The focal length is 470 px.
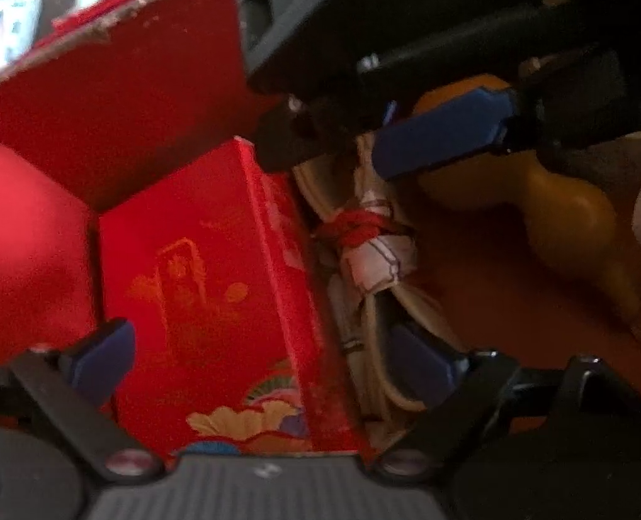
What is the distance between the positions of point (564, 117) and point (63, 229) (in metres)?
0.21

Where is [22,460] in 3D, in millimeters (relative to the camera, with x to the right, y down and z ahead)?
(-41, 30, 53)

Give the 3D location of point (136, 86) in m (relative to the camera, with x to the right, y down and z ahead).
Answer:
(-0.070, -0.066, 0.161)

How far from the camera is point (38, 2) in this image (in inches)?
15.74

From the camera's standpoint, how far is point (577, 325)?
0.18 m

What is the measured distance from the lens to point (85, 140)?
0.581 feet

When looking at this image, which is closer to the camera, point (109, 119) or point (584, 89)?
point (584, 89)

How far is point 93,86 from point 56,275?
3.42 inches

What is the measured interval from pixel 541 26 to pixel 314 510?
88mm

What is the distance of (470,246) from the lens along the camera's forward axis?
0.20 meters

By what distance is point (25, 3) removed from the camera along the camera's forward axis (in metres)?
0.39

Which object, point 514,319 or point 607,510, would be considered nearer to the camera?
point 607,510

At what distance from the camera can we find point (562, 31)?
2.88 inches

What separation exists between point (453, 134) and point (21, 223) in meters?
0.17

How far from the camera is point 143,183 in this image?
22.0 cm

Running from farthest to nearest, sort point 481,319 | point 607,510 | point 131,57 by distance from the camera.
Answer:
point 481,319 → point 131,57 → point 607,510

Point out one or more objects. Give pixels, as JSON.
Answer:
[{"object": "small red box", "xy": [213, 297]}]

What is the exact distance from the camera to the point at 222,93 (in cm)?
18.2
